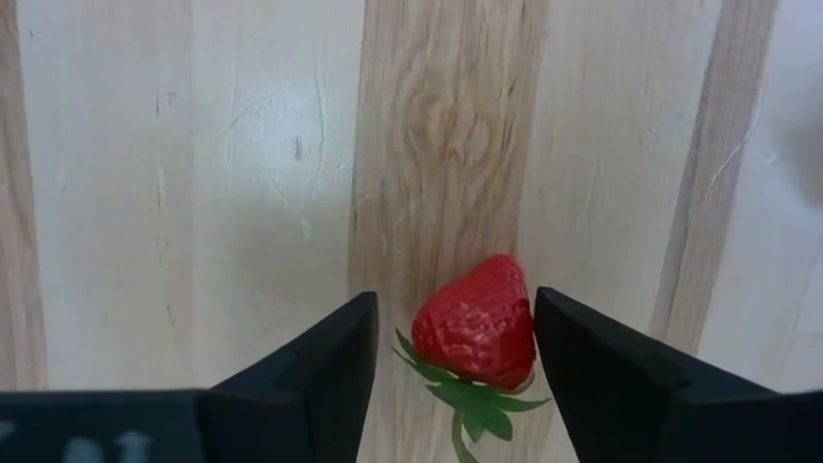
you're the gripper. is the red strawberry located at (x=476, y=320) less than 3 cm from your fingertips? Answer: Yes
